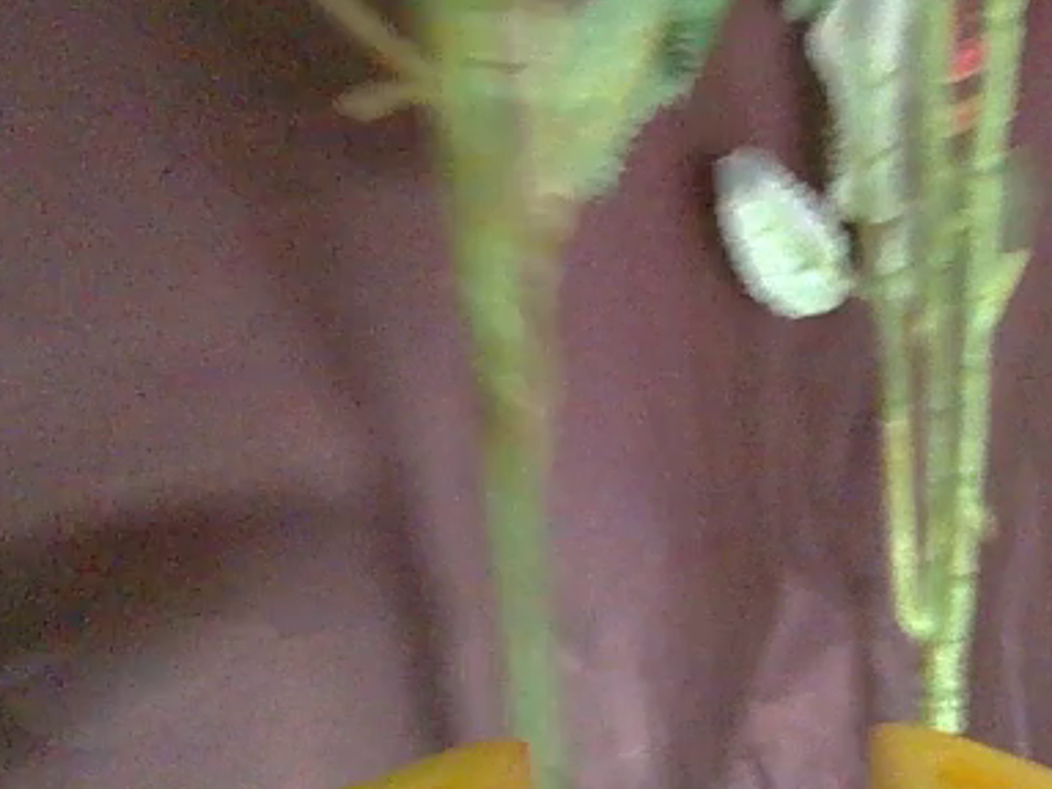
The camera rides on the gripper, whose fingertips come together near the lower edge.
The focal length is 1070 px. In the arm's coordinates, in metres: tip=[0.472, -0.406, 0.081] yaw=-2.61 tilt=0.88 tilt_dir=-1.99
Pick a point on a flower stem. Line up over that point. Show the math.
Flower stem: pixel (506, 419)
Going straight down, the gripper lands at: (406, 684)
Error right in the image ≈ 0.013 m
Error up in the image ≈ 0.033 m
Image right, in the arm's axes = (cos(yaw), sin(yaw)) = (cos(-2.61), sin(-2.61)) = (-0.862, -0.507)
Image up, in the arm's axes = (-sin(yaw), cos(yaw)) = (0.507, -0.862)
Move = error right × image right + error up × image up = 0.013 × (-0.862, -0.507) + 0.033 × (0.507, -0.862) = (0.006, -0.035) m
New position = tip + move = (0.472, -0.406) + (0.006, -0.035) = (0.478, -0.441) m
Distance to move = √(0.006² + (-0.035)²) = 0.036 m
Lined up before the move (within 0.02 m)? 0.036 ≥ 0.02, so no
